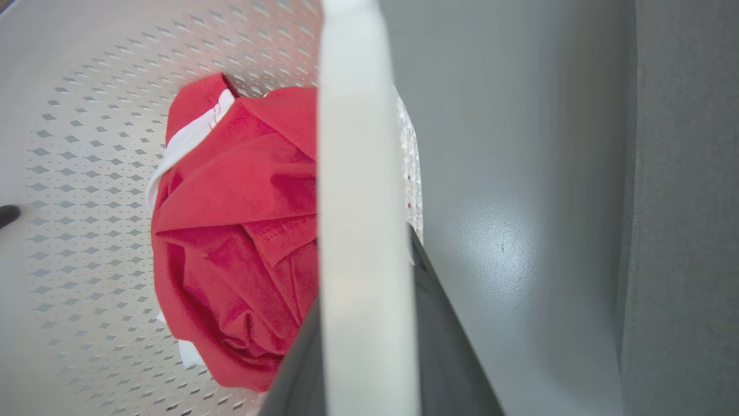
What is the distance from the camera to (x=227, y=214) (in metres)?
0.133
